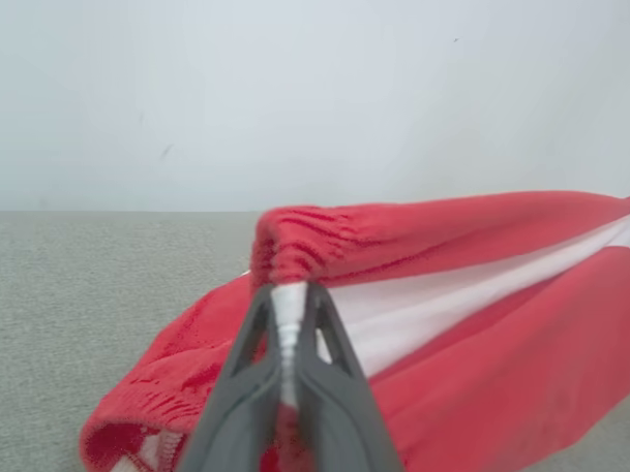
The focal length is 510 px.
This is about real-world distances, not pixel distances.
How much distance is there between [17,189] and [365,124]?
17.86 inches

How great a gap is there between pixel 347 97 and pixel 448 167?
10.21 inches

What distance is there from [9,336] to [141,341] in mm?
68

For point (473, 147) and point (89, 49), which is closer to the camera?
point (89, 49)

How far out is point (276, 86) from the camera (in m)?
0.625

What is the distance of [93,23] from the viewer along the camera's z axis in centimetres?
48.3

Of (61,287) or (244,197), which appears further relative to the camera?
(244,197)

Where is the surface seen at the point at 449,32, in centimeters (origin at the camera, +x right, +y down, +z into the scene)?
(18.5, -27.9, 72.8)

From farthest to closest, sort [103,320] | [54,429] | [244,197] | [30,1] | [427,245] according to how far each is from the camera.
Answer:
1. [244,197]
2. [30,1]
3. [103,320]
4. [54,429]
5. [427,245]

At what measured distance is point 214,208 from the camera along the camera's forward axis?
0.656 meters

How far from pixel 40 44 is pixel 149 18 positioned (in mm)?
108

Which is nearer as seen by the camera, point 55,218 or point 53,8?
point 55,218

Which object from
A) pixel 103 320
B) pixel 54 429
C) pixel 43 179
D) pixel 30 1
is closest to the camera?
pixel 54 429

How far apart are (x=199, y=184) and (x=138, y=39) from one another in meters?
0.179

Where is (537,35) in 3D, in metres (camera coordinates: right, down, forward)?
(0.343, -0.309, 0.820)

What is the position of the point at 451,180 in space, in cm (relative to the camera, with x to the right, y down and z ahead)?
(23.2, -9.3, 88.0)

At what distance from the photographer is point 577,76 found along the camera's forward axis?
924 mm

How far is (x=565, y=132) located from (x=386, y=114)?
0.444 m

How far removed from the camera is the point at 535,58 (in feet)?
2.766

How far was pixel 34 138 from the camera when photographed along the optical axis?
0.498 metres

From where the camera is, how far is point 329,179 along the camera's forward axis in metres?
0.739

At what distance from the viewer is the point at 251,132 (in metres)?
0.635

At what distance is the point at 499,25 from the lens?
0.769 meters
